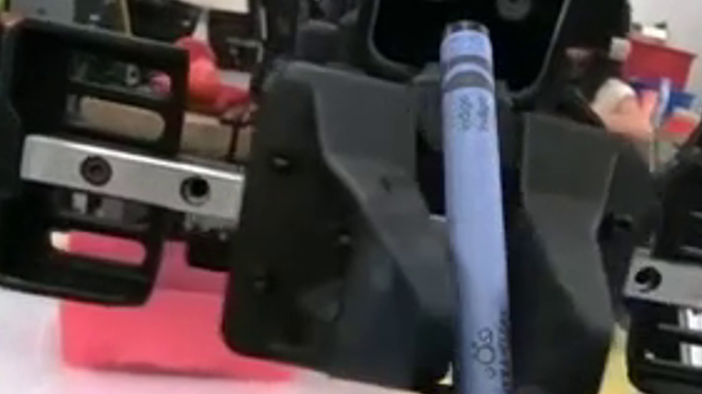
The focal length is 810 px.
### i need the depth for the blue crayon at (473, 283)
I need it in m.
It's about 0.105 m away.

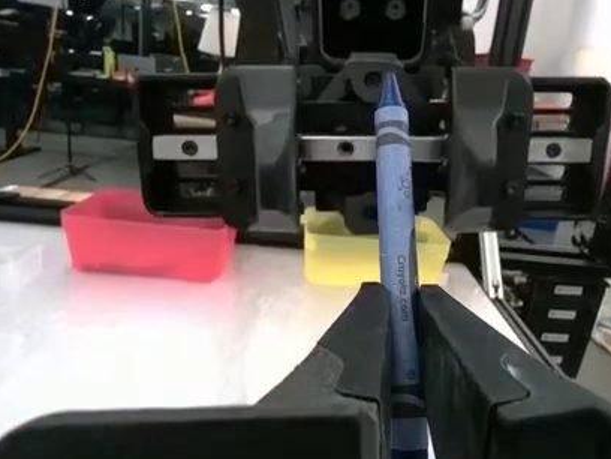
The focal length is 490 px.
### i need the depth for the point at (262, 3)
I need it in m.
It's about 0.498 m away.

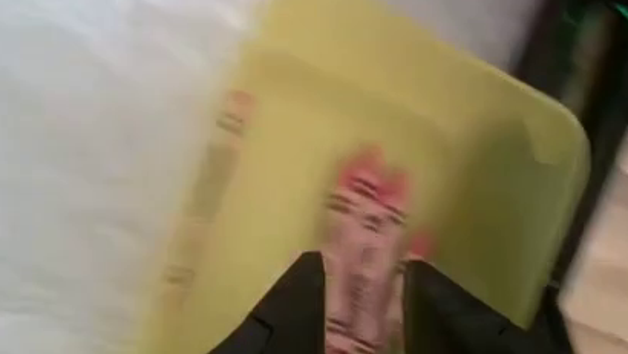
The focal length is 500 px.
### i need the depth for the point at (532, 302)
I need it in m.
It's about 0.174 m away.

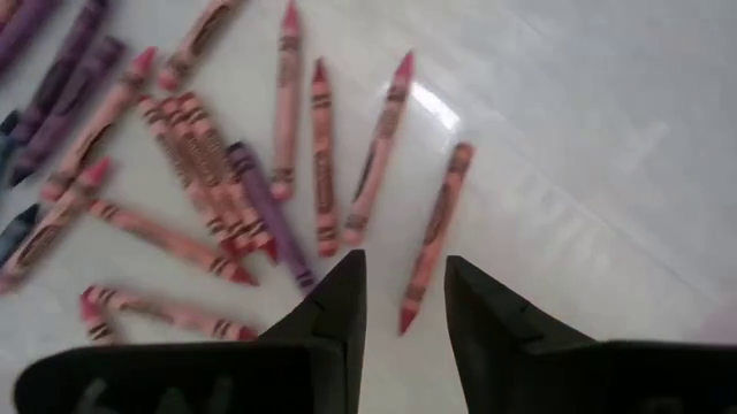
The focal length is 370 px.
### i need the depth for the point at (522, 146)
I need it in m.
It's about 0.168 m away.

